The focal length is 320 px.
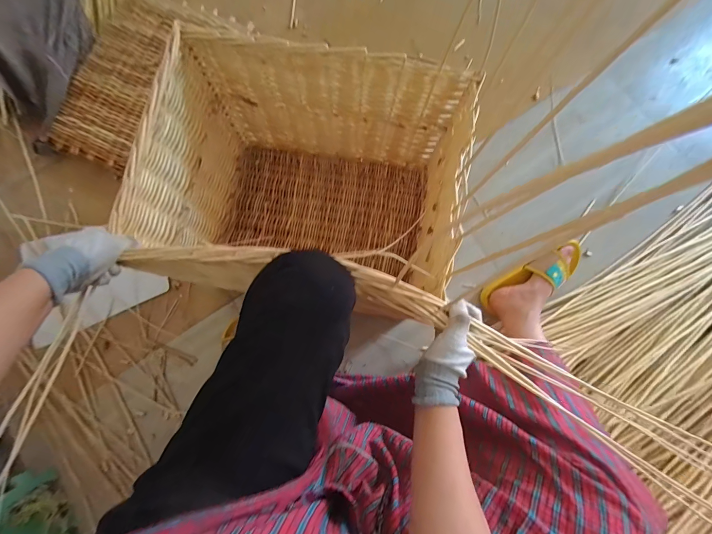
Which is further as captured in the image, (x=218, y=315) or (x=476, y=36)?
(x=476, y=36)

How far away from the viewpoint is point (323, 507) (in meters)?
0.40

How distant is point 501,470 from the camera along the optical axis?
0.47m

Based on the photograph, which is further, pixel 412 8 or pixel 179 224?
pixel 412 8

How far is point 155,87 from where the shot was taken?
0.50 m

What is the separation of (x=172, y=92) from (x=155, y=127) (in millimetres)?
73

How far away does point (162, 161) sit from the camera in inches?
21.50

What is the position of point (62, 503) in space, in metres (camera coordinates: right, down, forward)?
(-0.642, 0.517, 0.702)

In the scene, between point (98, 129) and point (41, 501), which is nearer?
point (41, 501)

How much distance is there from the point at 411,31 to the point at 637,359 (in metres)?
1.01

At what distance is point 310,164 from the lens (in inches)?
33.15

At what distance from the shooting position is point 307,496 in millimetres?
399

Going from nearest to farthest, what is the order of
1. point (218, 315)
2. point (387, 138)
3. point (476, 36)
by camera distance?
point (387, 138) → point (218, 315) → point (476, 36)

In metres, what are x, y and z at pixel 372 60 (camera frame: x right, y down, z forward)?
(0.027, -0.338, 0.525)

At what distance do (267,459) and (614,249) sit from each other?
90.2cm

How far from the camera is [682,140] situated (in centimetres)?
82.2

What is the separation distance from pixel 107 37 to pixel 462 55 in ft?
3.15

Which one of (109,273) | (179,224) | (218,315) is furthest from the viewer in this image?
(218,315)

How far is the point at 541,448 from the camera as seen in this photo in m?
0.45

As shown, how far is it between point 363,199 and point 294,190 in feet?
0.59

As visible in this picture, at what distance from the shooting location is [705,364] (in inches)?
28.39

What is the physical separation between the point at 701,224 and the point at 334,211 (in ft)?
2.94

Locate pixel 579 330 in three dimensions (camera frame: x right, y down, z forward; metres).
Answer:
(0.513, 0.146, 0.735)
